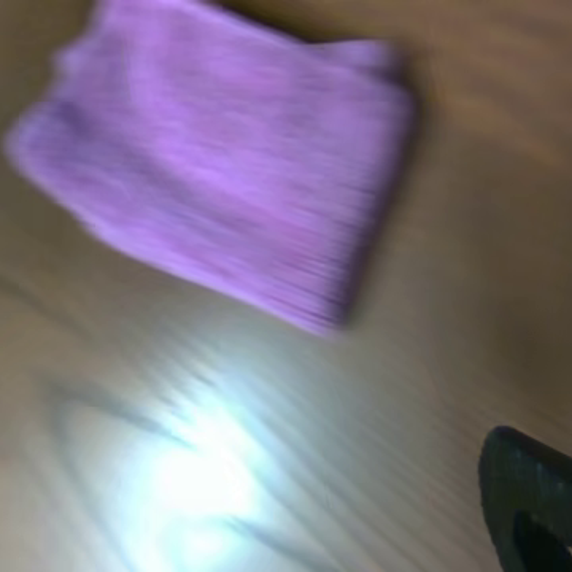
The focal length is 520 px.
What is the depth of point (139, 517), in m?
0.254
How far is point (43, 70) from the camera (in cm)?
31.7
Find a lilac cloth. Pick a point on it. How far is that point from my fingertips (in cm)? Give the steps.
Where the fingertips would meet: pixel (216, 473), depth: about 9.5 cm
Lilac cloth: pixel (210, 137), depth: about 21.3 cm
Ahead = object depth - fingertip depth = 21.3 - 9.5 = 11.8 cm
Right of the fingertips: about -0.3 cm
Down from the fingertips: about -9.5 cm
Straight-line distance = sqrt(ahead^2 + right^2 + down^2) = sqrt(11.8^2 + (-0.3)^2 + (-9.5)^2) = 15.2 cm
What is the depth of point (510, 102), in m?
0.206
